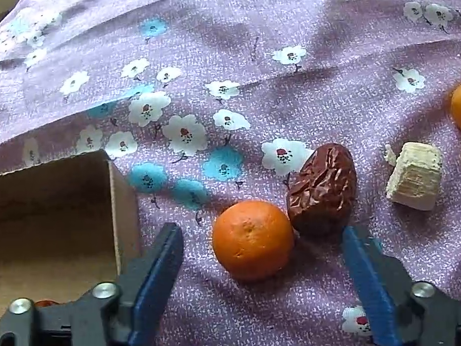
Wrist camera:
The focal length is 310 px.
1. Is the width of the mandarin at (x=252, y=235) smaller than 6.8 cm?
Yes.
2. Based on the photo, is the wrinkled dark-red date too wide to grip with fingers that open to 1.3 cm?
Yes.
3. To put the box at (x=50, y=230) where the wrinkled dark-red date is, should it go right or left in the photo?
right
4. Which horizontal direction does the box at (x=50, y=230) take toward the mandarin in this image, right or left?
right
